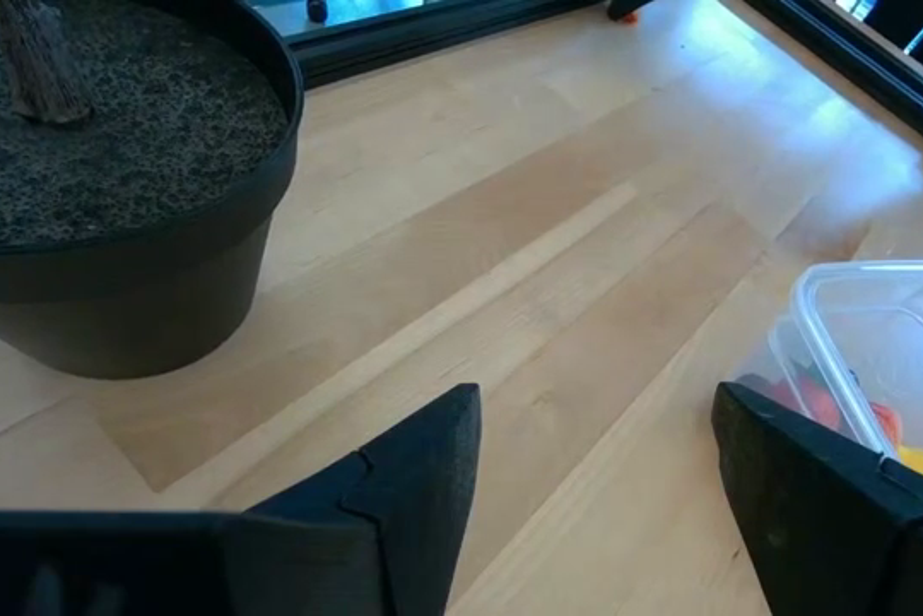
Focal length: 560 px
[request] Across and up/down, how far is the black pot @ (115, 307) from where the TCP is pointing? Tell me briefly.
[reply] 12 centimetres to the left and 1 centimetre up to line up with the black pot @ (115, 307).
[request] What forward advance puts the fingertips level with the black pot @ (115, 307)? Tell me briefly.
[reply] Looks like 4 centimetres.
